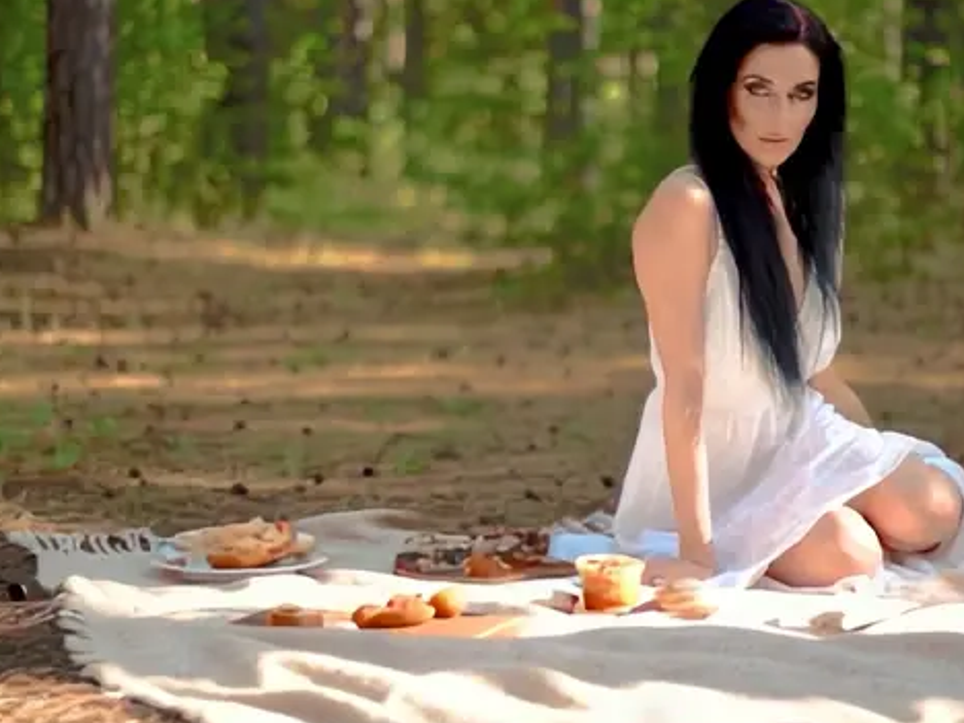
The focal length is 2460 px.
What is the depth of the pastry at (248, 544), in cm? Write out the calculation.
Endpoints: (194, 552), (298, 532)
Real size ≈ 26.3 cm
Size in pixels = sqrt((298 - 194)^2 + (552 - 532)^2) = 106 px
Distance = focal length * real size / size in pixels = 2460 * 26.3 / 106 = 610.4 cm
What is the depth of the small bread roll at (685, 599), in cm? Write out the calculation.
Endpoints: (654, 596), (718, 604)
Real size ≈ 14.2 cm
Size in pixels = sqrt((718 - 654)^2 + (604 - 596)^2) = 64 px
Distance = focal length * real size / size in pixels = 2460 * 14.2 / 64 = 545.8 cm
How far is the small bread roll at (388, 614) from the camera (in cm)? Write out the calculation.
Endpoints: (352, 615), (434, 610)
Real size ≈ 17.7 cm
Size in pixels = sqrt((434 - 352)^2 + (615 - 610)^2) = 82 px
Distance = focal length * real size / size in pixels = 2460 * 17.7 / 82 = 531.0 cm
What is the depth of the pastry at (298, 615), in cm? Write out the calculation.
Endpoints: (265, 615), (324, 616)
Real size ≈ 12.9 cm
Size in pixels = sqrt((324 - 265)^2 + (616 - 615)^2) = 59 px
Distance = focal length * real size / size in pixels = 2460 * 12.9 / 59 = 537.9 cm
